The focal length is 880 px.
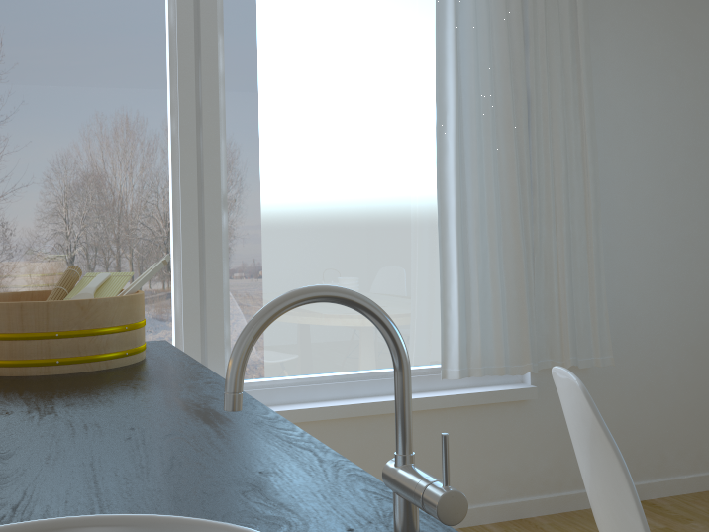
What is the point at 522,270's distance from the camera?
11.6 ft

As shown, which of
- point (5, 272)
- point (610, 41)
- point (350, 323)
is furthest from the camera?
point (610, 41)

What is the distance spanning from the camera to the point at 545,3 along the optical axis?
362cm

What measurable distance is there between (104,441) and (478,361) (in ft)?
8.30

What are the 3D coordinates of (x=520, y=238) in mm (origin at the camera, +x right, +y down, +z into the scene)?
(663, -113, 3539)

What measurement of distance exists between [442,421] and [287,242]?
955 mm

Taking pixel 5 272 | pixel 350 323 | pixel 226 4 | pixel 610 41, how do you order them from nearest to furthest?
pixel 5 272 < pixel 226 4 < pixel 350 323 < pixel 610 41

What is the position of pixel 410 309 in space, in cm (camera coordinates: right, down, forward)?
(23, 18, 361)

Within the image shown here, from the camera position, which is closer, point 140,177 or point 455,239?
point 140,177

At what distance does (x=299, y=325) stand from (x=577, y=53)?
5.38ft

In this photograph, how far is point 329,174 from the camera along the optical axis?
11.4ft

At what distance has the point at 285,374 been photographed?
3.42 meters

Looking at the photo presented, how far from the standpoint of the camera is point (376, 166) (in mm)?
3538

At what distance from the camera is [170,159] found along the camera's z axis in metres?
3.22

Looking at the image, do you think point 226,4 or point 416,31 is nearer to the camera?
point 226,4

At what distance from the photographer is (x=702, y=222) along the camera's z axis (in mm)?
4039

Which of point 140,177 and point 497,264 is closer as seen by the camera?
point 140,177

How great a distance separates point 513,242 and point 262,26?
1310 millimetres

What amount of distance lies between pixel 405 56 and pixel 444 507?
3124 mm

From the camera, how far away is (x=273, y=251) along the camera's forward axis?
3389 mm

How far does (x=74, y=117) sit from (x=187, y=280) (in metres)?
0.72

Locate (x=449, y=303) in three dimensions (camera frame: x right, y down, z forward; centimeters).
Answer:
(37, 15, 351)

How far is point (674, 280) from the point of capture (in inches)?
157
